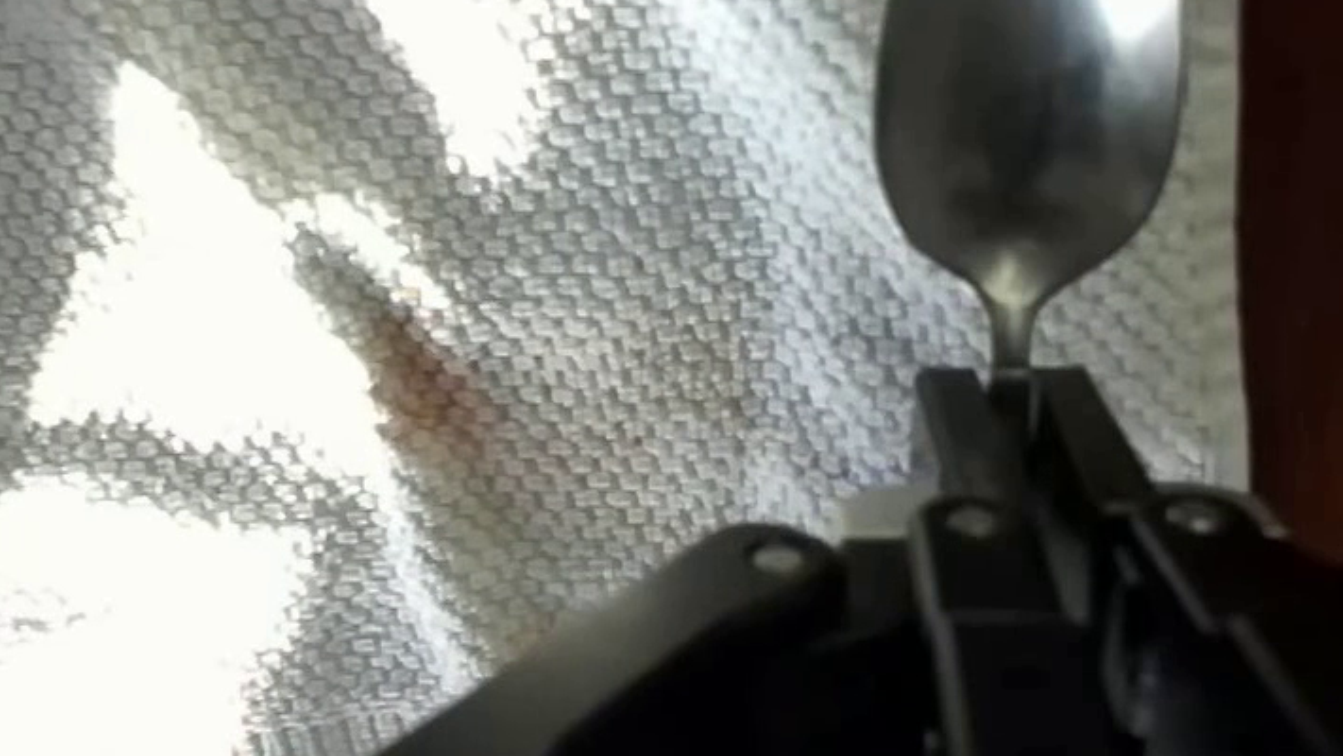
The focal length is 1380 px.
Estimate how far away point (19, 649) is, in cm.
29.2
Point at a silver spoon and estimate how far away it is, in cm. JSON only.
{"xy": [1030, 84], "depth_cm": 15.3}
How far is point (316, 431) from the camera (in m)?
0.258
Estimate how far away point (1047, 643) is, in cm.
10.1
